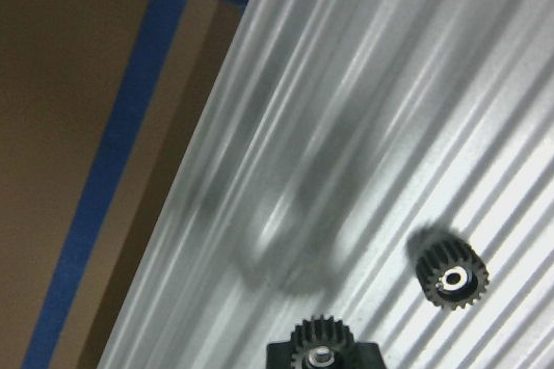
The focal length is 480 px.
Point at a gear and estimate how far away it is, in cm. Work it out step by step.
Position in the image: (322, 342)
Opposite edges: (292, 352), (352, 352)
Span in pixels = 352 − 292 = 60 px
True span ≈ 1.9 cm
Depth = focal length × true span ÷ span in pixels = 480 × 1.9 ÷ 60 = 15.2 cm
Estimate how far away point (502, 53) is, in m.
0.140
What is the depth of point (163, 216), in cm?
16.3
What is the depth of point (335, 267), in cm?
16.8
